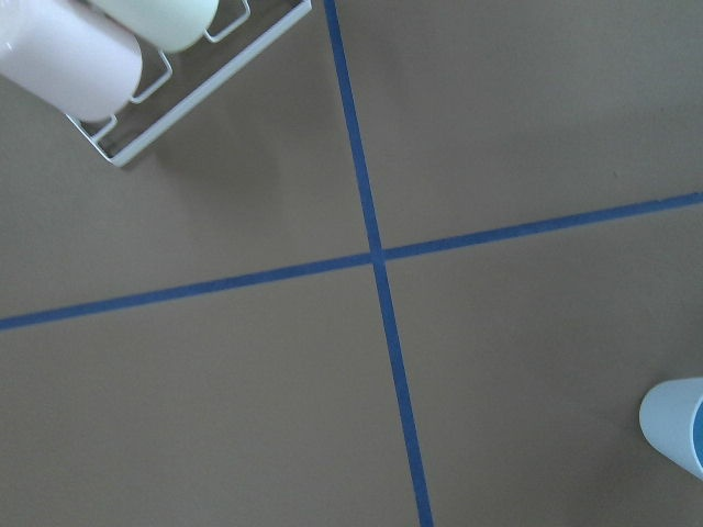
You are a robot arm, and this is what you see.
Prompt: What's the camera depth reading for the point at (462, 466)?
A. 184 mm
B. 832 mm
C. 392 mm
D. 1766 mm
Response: C

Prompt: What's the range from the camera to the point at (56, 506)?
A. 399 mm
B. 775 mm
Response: A

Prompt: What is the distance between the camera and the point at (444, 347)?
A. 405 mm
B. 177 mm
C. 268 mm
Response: A

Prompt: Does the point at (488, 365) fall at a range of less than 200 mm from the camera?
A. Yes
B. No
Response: B

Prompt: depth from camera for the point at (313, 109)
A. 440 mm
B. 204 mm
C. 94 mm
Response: A

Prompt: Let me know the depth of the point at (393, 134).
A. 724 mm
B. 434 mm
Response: B

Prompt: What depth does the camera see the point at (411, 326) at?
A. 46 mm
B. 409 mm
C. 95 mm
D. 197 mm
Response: B

